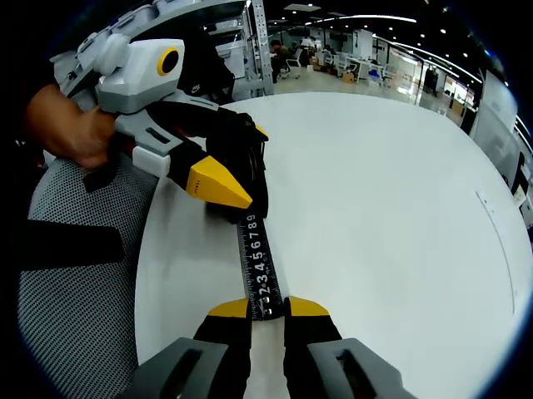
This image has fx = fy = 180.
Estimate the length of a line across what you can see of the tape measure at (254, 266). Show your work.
Physical size ≈ 2.2 cm
Endpoints: (243, 269), (273, 263)
Size in pixels = sqrt((273 - 243)^2 + (269 - 263)^2) = 31 px
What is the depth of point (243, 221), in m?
0.155
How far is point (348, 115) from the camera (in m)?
0.294
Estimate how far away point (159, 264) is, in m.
0.154
